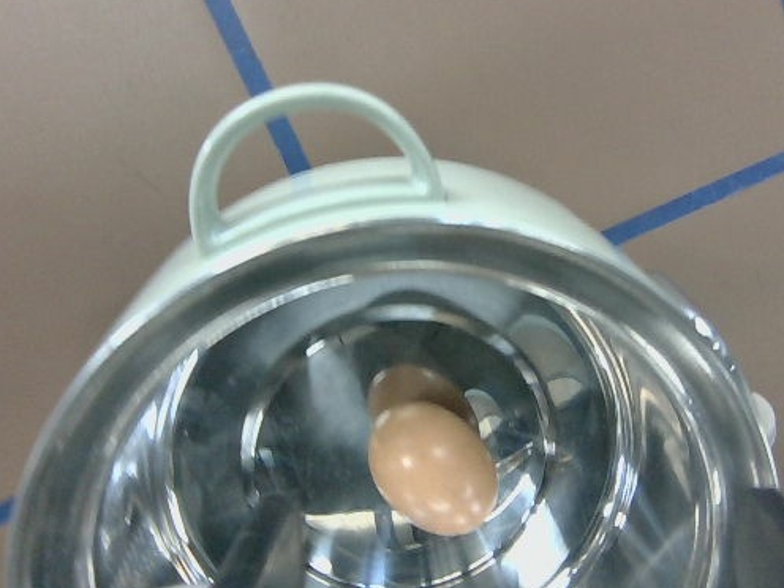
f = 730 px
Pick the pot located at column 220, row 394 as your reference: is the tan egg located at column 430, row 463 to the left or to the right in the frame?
Right
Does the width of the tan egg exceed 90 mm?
No
